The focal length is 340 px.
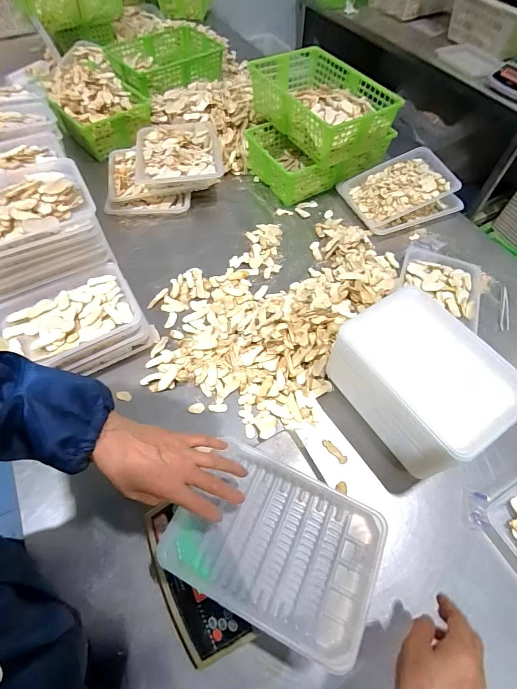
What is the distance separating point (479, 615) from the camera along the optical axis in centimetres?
46.6

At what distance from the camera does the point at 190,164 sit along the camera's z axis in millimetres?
837

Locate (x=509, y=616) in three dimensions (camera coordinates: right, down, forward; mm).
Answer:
(341, 368, 463)

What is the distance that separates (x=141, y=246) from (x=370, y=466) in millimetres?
665

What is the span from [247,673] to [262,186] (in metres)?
0.96

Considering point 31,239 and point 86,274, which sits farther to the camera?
point 86,274

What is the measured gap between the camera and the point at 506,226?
5.318ft

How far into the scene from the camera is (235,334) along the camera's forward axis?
66.3 cm

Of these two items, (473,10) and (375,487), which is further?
(473,10)

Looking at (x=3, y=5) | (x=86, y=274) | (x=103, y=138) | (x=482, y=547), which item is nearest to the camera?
(x=482, y=547)

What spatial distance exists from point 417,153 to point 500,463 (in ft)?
2.35

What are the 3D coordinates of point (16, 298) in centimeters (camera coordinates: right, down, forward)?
(-42.2, -8.1, 59.5)

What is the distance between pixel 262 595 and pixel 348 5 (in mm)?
2309

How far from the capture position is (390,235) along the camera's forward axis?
0.80 m

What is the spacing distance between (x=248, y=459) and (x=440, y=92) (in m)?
1.82

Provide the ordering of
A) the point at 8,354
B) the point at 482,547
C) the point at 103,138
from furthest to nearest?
the point at 103,138, the point at 482,547, the point at 8,354

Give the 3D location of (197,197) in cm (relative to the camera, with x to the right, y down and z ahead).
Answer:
(-15.7, -38.1, 88.5)

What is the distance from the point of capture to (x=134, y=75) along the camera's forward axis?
1044mm

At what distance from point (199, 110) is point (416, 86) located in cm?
118.2

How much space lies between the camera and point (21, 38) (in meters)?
1.40

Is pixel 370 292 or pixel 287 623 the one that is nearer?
pixel 287 623

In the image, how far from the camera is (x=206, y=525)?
425 mm

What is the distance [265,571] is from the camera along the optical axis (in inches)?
15.74
